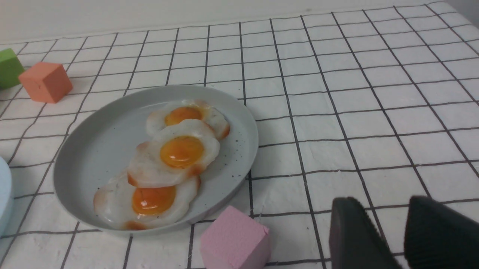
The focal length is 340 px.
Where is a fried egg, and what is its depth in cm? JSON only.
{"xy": [180, 110], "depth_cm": 36.1}
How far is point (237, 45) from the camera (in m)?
0.48
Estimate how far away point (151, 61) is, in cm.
46.7
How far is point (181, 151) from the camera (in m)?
0.30
